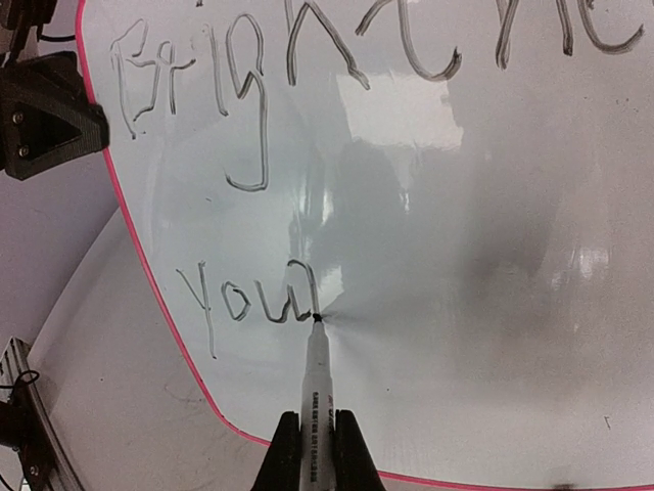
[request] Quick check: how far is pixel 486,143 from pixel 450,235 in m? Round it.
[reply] ~0.03 meters.
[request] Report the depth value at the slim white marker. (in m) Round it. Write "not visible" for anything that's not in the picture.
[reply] ~0.11 meters.
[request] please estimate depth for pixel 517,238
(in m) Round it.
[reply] ~0.10 meters.
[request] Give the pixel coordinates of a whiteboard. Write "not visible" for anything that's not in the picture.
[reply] 492,275
